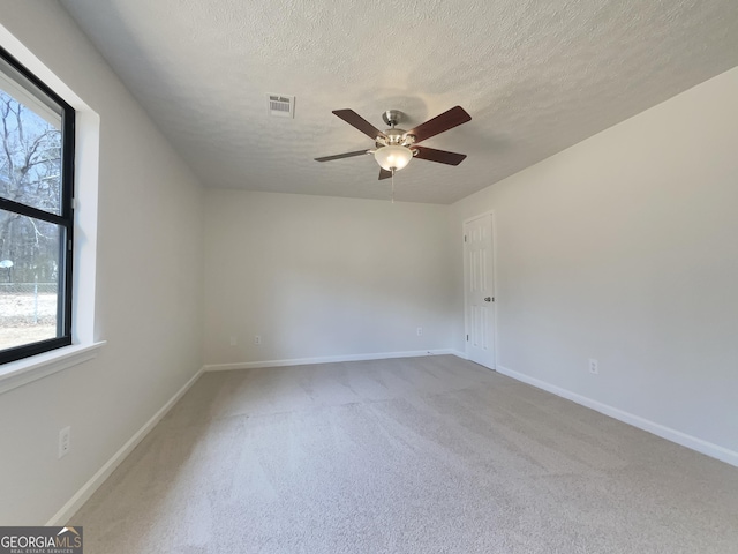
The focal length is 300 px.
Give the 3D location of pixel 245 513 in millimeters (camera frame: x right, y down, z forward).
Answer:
(-605, 1150, 1460)

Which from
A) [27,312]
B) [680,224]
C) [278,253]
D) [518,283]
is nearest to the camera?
[27,312]

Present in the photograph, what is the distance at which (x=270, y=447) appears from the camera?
6.73ft

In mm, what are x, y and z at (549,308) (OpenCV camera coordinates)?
(1871, 329, 3104)

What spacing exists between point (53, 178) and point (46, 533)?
1610 millimetres

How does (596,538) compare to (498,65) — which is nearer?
(596,538)

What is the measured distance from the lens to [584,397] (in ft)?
8.97

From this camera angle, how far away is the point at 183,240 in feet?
10.2

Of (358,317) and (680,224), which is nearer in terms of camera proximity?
(680,224)

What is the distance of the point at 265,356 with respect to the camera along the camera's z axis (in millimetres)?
4066

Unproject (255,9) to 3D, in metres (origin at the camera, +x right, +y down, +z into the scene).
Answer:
(-0.54, -1.26, 1.41)

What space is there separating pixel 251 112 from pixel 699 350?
352 centimetres

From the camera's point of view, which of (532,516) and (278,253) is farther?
(278,253)

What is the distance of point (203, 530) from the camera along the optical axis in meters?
1.36

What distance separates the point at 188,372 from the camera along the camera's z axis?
3266mm

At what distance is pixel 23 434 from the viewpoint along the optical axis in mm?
1195

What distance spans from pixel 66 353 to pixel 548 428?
3029 millimetres

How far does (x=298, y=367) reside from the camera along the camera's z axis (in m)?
3.99

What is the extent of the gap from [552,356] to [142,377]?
3643mm

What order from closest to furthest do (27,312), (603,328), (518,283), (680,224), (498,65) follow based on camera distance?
(27,312)
(498,65)
(680,224)
(603,328)
(518,283)

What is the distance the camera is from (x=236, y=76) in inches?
72.9

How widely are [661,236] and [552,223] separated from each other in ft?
3.04

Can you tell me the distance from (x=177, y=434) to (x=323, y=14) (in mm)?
2819
